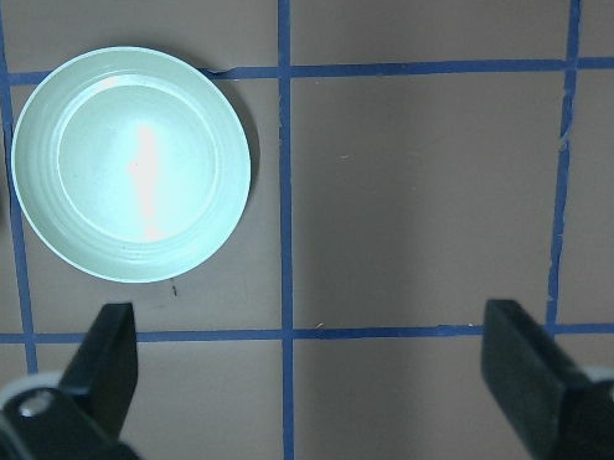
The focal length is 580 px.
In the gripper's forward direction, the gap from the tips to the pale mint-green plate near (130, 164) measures 33.5 cm.
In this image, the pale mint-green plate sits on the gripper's left.
